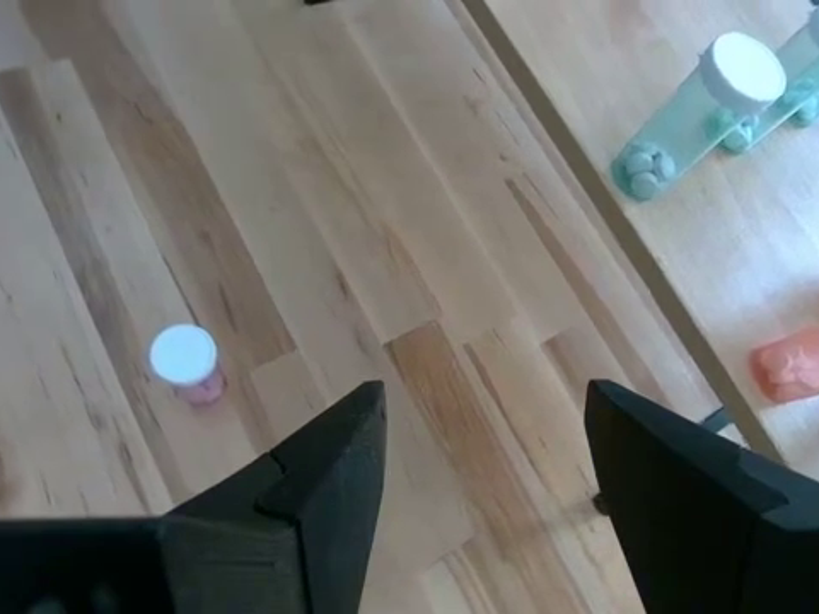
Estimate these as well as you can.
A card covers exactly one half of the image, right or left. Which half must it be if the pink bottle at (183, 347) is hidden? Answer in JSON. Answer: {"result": "left"}
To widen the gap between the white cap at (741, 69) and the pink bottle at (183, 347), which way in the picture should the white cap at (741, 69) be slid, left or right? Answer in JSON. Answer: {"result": "right"}
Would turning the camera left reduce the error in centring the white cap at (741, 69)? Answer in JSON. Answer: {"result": "no"}
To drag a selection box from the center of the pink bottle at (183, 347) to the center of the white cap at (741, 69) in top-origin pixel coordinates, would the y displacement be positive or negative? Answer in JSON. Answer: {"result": "negative"}
